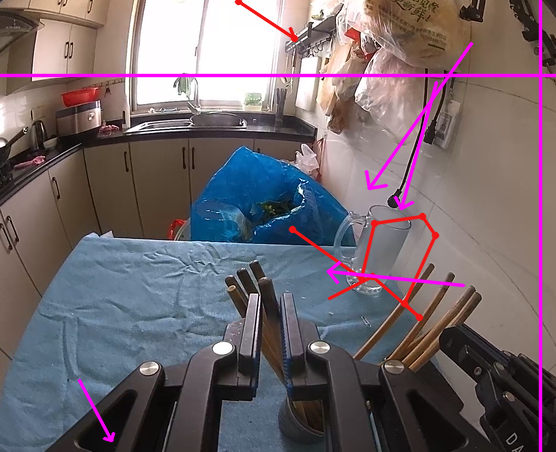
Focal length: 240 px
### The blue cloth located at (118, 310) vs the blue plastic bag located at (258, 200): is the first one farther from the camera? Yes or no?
No

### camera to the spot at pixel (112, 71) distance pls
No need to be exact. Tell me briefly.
Approximately 49 inches.

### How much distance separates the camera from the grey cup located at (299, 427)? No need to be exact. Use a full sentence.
The camera is 6 inches from the grey cup located at (299, 427).

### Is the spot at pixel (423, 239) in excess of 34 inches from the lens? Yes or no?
No

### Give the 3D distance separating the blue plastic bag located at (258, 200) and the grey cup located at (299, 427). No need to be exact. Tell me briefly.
They're about 26 inches apart.

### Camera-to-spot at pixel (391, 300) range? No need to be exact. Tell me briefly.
Maybe 16 inches.

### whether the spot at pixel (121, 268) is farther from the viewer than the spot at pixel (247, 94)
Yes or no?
No

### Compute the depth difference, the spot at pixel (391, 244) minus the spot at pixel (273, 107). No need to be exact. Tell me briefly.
Close to -52 inches.

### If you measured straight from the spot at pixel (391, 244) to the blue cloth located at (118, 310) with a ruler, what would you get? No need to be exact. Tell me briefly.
Approximately 18 inches.

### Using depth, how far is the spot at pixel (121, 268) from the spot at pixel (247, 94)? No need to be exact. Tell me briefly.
It's about 67 inches.

